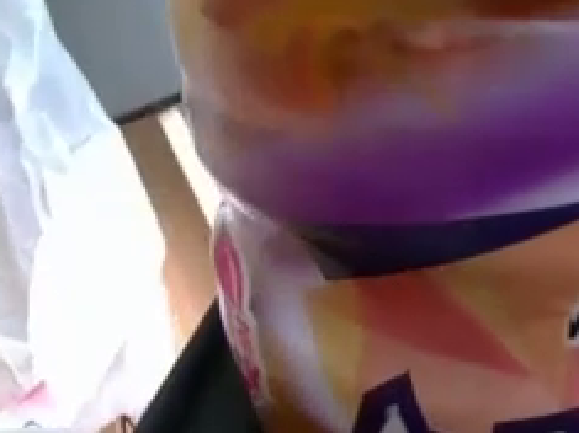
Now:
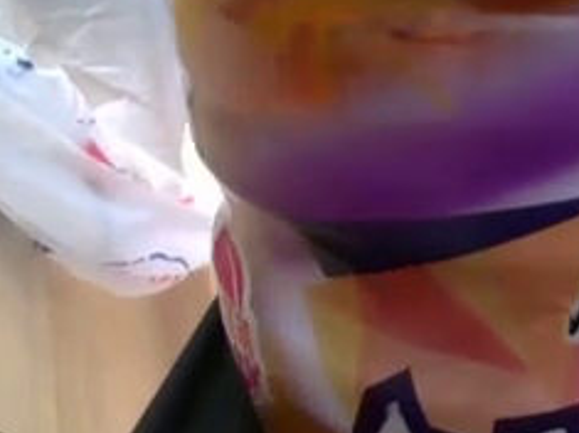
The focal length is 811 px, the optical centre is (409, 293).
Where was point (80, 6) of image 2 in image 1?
out of view
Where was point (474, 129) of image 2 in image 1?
on the gripper
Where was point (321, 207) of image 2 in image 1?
on the gripper
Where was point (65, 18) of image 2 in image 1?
out of view
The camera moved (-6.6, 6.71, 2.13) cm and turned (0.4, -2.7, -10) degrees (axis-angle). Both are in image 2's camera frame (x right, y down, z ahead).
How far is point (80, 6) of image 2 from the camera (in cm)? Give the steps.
Match in image 1: out of view, so can't triangulate
Depth ≈ 45.2 cm
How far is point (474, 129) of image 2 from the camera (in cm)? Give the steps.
Match in image 1: it moves with the camera, so can't triangulate
Depth ≈ 6.0 cm
